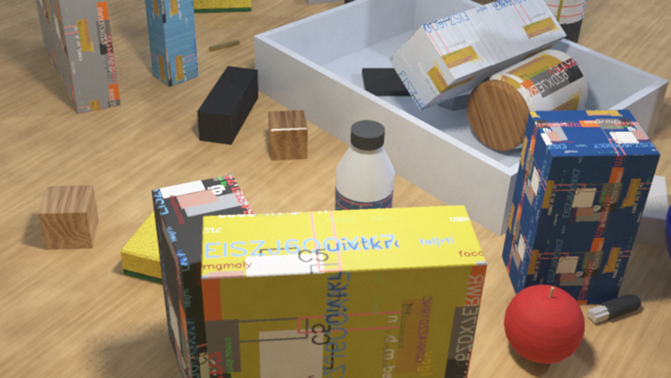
Q: Tell me the distance between the camera and the plug at (615, 308). I need it in cm.
A: Roughly 75.8 cm from the viewpoint.
Q: please estimate depth for the box at (472, 48)
I need it in cm.
A: Approximately 93.5 cm.
Q: 110 cm — is point (585, 136) closer than that to the camera? Write 1 for yes and 0 for no.
A: 1
Q: Say the depth of the block at (287, 135). I need it in cm.
A: Its depth is about 94.0 cm.
Q: Find the distance between point (407, 256) and the camera. I need it in cm.
A: 50.8 cm or so.
